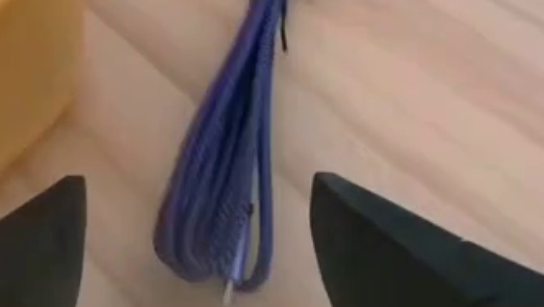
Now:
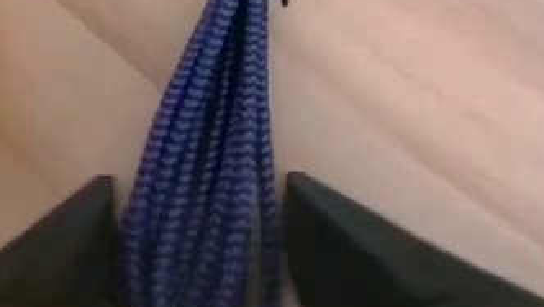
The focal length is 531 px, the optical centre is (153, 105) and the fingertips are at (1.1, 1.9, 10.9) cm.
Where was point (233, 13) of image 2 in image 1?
[247, 56]
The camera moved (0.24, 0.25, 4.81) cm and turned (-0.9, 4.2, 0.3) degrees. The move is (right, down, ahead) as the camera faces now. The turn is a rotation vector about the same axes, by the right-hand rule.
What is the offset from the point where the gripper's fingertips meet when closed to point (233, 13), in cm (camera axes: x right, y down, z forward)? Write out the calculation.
Match in image 1: (247, 56)
Lens distortion: small
With the camera's turn undone = (247, 56) rotated by (0.9, -4.2, -0.3) degrees = (207, 48)
Disparity in y = 48 - 13 = 35 px
Pixels from centre = 48 - 105 = -57 px
Depth = (focal length * move down - pixels from centre * move ahead) / disparity = (531 * 0.25 - (-57) * 4.81) / 35 = (132.75 - (-274.17)) / 35 = 406.92 / 35 = 11.6 cm
Right of the camera = (x - centre x) * depth / focal length = (233 - 153) * 11.6 / 531 = 1.7 cm
Down from the camera = (y - centre y) * depth / focal length = (13 - 105) * 11.6 / 531 = -2.0 cm
Offset = (right, down, depth) - fingertips = (1.7, -2.0, 11.6) - (1.1, 1.9, 10.9) = (0.6, -3.9, 0.7) cm
Between the fingers? no
